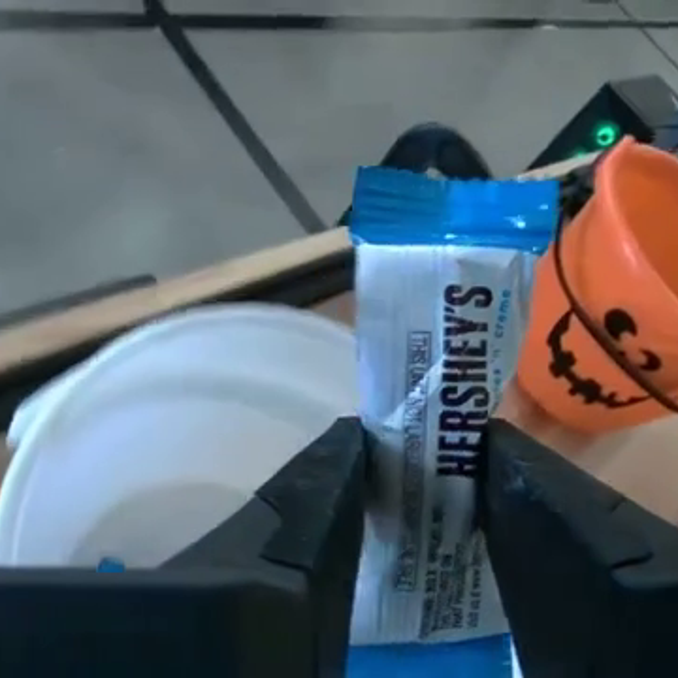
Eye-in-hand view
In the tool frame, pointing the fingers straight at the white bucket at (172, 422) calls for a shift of 3.2in to the left and 1.8in down.
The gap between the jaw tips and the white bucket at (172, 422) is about 5.4in.
